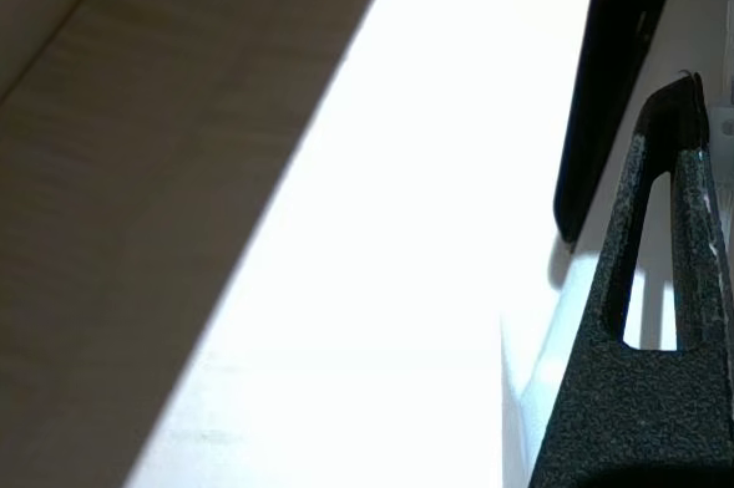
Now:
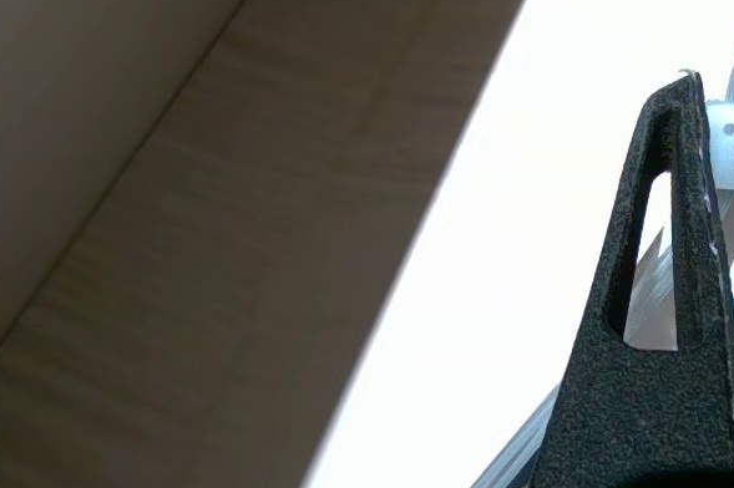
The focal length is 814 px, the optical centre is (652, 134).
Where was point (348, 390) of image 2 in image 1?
[209, 326]
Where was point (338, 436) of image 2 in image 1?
[198, 368]
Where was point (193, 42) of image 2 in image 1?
[57, 2]
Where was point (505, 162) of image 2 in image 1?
[369, 113]
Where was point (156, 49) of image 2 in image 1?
[15, 6]
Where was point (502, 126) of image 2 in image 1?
[367, 80]
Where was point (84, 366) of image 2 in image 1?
out of view
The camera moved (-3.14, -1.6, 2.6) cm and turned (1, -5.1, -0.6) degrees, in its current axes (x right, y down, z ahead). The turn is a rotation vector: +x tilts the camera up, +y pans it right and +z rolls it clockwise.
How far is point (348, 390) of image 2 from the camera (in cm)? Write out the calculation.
Match in image 1: (209, 326)
Lens distortion: small
Corrected for the turn = (209, 326) rotated by (-1, 5.1, 0.6) degrees = (295, 328)
Shift in y = 328 - 390 = -62 px
Pixels from centre = 328 - 134 = 194 px
Depth = (focal length × move down - pixels from centre × move ahead) / shift = (814 × (-1.6) - 194 × 2.6) / (-62) = (-1302.4 - 504.4) / (-62) = -1806.8 / (-62) = 29.1 cm
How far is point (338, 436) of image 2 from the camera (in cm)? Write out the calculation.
Match in image 1: (198, 368)
Lens distortion: small
Corrected for the turn = (198, 368) rotated by (-1, 5.1, 0.6) degrees = (284, 369)
Shift in y = 369 - 436 = -67 px
Pixels from centre = 369 - 134 = 235 px
Depth = (focal length × move down - pixels from centre × move ahead) / shift = (814 × (-1.6) - 235 × 2.6) / (-67) = (-1302.4 - 611) / (-67) = -1913.4 / (-67) = 28.6 cm
